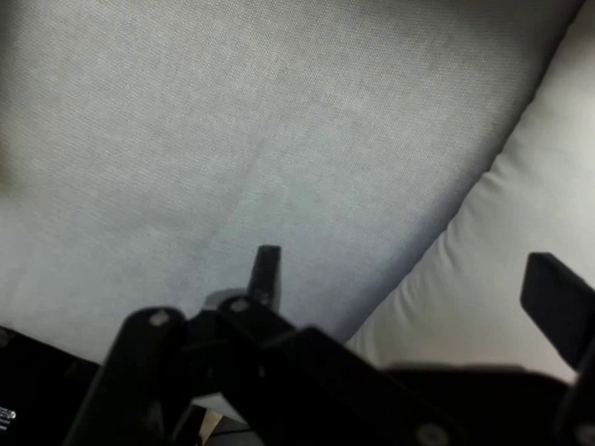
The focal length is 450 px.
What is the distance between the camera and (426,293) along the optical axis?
0.988ft

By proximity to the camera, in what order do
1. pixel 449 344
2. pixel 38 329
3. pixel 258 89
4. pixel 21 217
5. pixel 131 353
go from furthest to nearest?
pixel 38 329, pixel 21 217, pixel 258 89, pixel 449 344, pixel 131 353

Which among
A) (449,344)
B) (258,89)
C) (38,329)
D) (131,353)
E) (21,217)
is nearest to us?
(131,353)

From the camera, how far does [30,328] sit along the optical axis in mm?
486

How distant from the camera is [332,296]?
0.429 meters

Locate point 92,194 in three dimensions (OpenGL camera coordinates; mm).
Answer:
(-176, 24, -394)

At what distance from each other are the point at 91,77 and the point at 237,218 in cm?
15.4

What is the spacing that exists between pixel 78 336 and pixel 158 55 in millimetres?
315

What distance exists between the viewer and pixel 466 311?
27.3 cm

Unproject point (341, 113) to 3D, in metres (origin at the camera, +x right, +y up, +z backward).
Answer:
(0.033, 0.082, -0.339)

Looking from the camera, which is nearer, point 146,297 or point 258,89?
point 258,89

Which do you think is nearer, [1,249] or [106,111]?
[106,111]

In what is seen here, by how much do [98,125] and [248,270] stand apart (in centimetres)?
17.4

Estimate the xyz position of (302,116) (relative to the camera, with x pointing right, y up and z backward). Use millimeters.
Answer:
(4, 81, -343)

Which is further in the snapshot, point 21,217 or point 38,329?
point 38,329

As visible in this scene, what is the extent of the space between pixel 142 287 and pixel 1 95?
19.8 centimetres

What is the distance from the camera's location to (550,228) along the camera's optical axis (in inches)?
9.55

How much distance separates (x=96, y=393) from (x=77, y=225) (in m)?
0.363

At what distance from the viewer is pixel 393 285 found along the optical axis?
1.368 ft

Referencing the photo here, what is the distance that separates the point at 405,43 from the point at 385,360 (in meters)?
0.221

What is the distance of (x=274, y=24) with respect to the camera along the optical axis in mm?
312

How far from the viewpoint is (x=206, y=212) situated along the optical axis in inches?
15.48

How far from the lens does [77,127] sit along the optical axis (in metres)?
0.364
